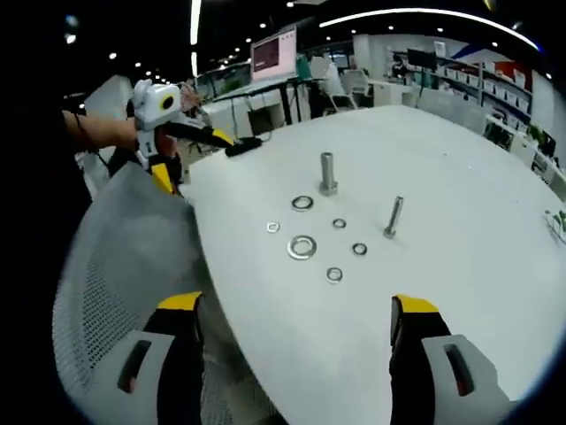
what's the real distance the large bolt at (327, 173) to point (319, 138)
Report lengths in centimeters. Around 23.8 cm, point to point.
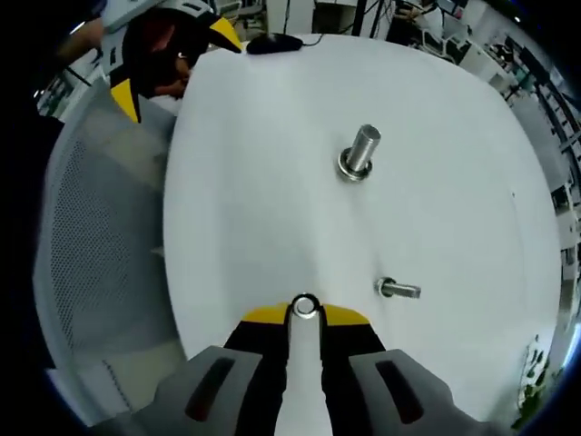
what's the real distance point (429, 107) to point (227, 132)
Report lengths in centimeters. Around 32.7 cm, point to point.
